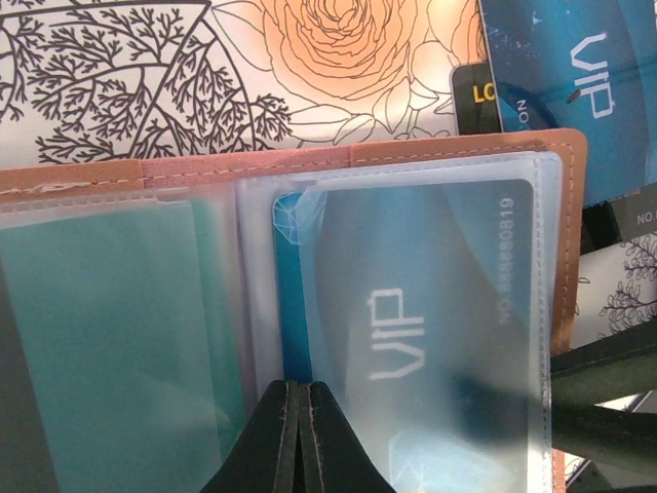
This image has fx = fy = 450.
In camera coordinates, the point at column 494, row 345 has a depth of 100mm.
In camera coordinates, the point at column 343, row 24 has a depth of 94mm.
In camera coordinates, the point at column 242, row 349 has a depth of 87mm.
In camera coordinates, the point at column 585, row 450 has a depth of 110mm.
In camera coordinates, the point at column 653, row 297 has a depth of 139mm.
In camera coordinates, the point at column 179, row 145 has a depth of 85mm.
